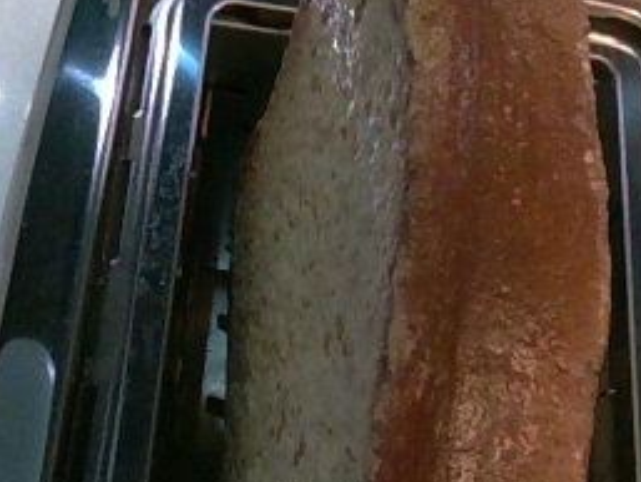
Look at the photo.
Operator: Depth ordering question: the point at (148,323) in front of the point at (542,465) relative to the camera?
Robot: No.
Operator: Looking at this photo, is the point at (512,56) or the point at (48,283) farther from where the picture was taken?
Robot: The point at (48,283) is more distant.
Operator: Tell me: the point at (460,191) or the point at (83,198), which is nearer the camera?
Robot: It looks like the point at (460,191) is nearer.
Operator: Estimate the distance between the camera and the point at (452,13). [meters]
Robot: The point at (452,13) sits about 0.091 metres away.
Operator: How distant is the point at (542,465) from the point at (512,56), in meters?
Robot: Estimated: 0.036 metres.
